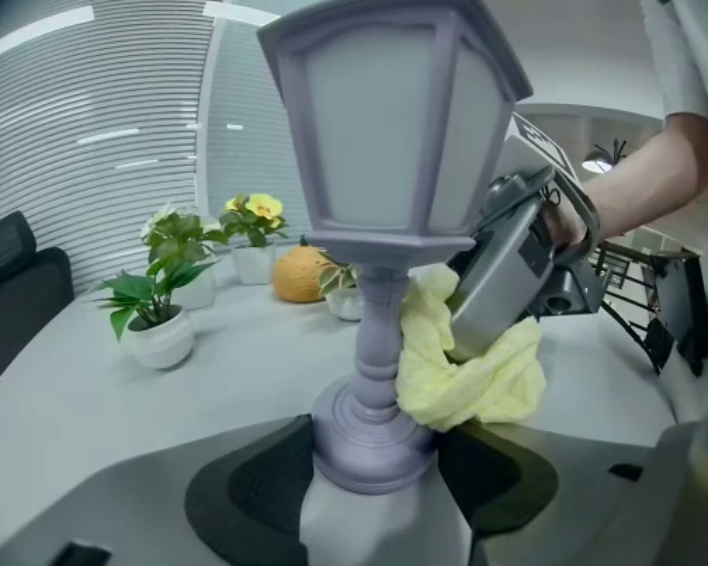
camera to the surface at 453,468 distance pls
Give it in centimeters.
6.1
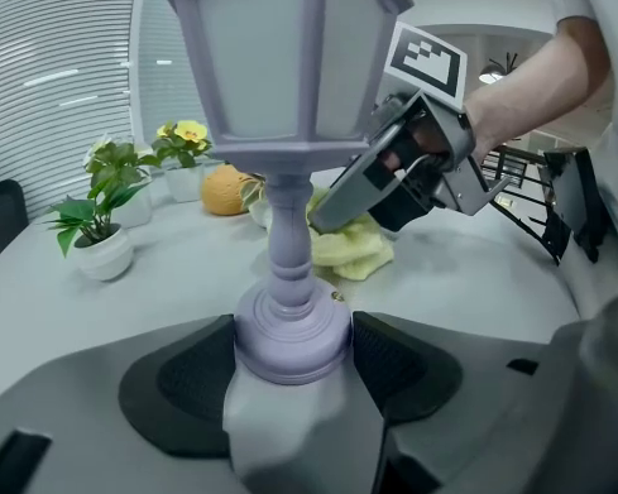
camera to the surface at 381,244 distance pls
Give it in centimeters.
15.8
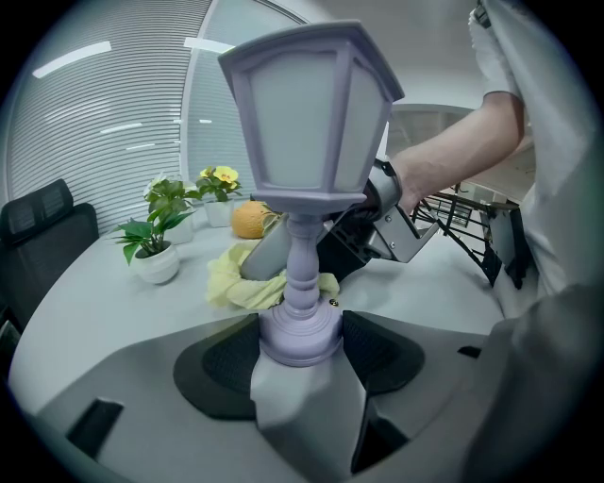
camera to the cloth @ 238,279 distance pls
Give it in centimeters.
10.2
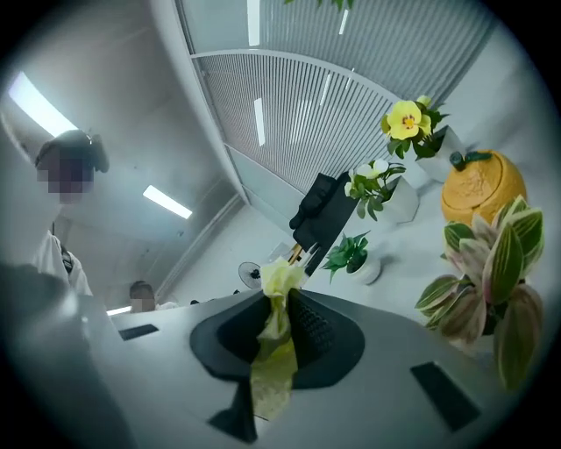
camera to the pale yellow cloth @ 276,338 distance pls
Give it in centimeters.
8.6
